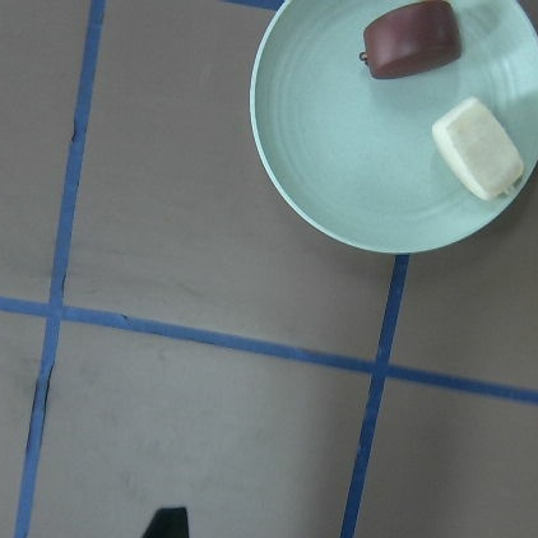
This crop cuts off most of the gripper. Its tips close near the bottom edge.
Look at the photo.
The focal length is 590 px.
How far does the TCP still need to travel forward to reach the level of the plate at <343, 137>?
Approximately 270mm.
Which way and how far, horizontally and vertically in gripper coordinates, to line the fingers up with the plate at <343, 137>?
Right by 4mm and up by 150mm.
